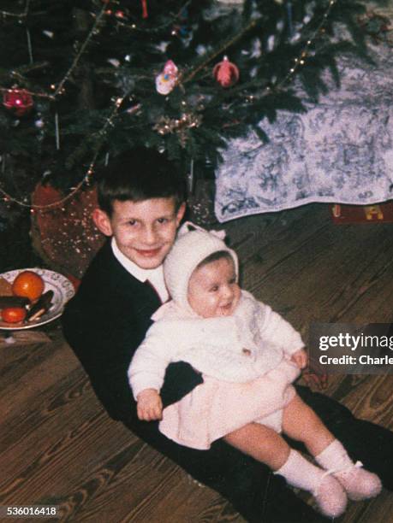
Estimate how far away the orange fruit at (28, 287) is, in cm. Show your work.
Edge pixels: (14, 280), (43, 291)
True size ≈ 8.8 cm
Apparent size = √((43 - 14)² + (291 - 280)²) = 31 px
Focal length ≈ 610 px
Depth = focal length × true size / apparent size = 610 × 8.8 / 31 = 173.2 cm
